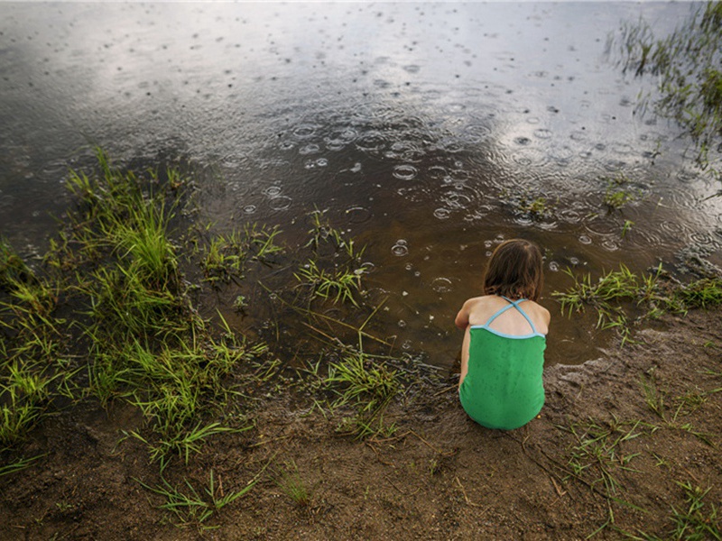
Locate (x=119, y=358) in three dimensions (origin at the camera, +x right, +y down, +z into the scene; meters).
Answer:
(-1.40, 0.51, 2.60)

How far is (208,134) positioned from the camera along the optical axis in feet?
15.0

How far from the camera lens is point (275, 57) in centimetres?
607

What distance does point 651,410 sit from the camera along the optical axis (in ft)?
7.41

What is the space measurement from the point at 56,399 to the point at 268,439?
125 cm

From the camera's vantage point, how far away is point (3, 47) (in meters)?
6.40

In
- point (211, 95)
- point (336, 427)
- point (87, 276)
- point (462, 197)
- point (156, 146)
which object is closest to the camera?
point (336, 427)

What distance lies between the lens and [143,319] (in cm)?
283

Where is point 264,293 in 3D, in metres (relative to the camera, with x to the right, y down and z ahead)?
(-0.65, 0.15, 3.02)

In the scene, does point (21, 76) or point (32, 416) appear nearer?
point (32, 416)

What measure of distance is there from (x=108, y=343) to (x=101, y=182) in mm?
1915

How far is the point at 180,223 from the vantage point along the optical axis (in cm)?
356

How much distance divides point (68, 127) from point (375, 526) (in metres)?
4.97

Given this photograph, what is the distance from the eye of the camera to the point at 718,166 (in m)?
3.88

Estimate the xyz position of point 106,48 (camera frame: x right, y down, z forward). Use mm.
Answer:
(-3594, -3136, 6328)

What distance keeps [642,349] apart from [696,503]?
0.89 meters

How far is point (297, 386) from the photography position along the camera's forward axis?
248 cm

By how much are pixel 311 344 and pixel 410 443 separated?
0.84 metres

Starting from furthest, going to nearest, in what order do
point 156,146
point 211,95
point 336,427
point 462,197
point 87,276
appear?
point 211,95
point 156,146
point 462,197
point 87,276
point 336,427

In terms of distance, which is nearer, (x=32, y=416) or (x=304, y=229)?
(x=32, y=416)

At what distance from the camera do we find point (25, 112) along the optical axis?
5.00 metres

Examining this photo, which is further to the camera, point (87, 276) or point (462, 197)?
point (462, 197)

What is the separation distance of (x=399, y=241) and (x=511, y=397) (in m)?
1.59
